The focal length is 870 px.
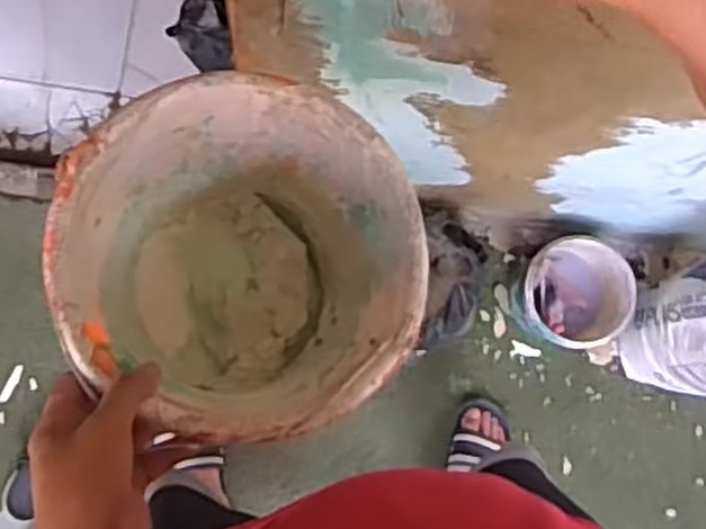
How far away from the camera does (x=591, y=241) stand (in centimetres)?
135.7

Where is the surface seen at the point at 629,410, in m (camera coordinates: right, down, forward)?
(0.470, 0.248, 1.487)

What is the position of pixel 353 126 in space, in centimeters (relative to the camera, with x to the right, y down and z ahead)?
(0.0, -9.6, 60.4)

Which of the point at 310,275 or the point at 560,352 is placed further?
the point at 560,352

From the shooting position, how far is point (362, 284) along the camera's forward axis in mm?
643

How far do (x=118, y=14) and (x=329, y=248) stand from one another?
40.82 inches

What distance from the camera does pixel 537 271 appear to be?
131.5 centimetres

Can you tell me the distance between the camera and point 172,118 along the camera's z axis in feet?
1.950

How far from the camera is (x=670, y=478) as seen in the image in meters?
1.496

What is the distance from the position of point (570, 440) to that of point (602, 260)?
32.6 centimetres

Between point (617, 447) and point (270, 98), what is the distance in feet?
3.619

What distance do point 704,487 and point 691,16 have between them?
4.467 feet

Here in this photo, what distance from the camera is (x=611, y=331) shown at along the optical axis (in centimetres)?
135.8

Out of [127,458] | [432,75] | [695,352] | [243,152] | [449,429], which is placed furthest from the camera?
[449,429]

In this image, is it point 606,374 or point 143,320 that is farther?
point 606,374

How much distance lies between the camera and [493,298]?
1.458 meters

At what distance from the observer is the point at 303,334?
68.0 centimetres

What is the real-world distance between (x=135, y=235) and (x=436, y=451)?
2.918 ft

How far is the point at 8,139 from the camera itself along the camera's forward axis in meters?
1.531

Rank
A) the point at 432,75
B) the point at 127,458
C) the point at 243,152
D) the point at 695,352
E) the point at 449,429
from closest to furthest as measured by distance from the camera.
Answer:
1. the point at 127,458
2. the point at 243,152
3. the point at 432,75
4. the point at 695,352
5. the point at 449,429

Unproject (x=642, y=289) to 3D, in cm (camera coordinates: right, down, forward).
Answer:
(46.2, 4.1, 139.9)

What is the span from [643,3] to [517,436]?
1220mm

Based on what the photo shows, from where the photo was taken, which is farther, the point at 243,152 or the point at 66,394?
the point at 243,152
